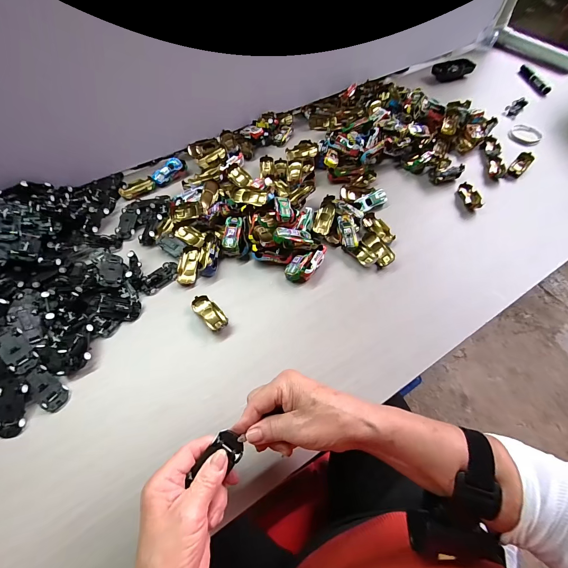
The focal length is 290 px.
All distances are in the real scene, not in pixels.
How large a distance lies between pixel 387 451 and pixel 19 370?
430 millimetres

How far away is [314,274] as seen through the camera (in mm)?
460

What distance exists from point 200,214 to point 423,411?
998 millimetres

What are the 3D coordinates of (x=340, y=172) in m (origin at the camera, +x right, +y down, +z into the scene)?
(0.106, -0.210, 0.551)

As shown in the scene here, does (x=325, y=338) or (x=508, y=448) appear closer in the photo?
(x=508, y=448)

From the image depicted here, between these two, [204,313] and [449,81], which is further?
[449,81]

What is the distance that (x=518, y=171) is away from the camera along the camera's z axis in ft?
1.847

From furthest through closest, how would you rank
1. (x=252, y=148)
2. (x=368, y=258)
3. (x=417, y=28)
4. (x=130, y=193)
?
(x=417, y=28) → (x=252, y=148) → (x=130, y=193) → (x=368, y=258)

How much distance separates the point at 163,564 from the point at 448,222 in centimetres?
56.9

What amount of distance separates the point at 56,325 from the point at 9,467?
16.8cm

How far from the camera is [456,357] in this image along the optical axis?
111.7 centimetres

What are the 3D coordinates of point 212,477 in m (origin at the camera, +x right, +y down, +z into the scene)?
(-0.063, 0.169, 0.257)

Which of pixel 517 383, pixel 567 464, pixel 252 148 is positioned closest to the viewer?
pixel 567 464

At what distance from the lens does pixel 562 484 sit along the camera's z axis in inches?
9.38

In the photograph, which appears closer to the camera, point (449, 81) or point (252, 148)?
point (252, 148)

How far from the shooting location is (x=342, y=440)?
9.88 inches

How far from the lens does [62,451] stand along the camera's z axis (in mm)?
338

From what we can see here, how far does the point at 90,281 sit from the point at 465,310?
547mm

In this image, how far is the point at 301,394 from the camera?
0.870 ft

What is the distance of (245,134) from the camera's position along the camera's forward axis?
24.41 inches

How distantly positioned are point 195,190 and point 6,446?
43.0 centimetres

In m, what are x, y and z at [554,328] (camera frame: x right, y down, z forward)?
(1.068, 0.176, 1.159)

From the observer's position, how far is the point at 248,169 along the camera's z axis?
582 mm
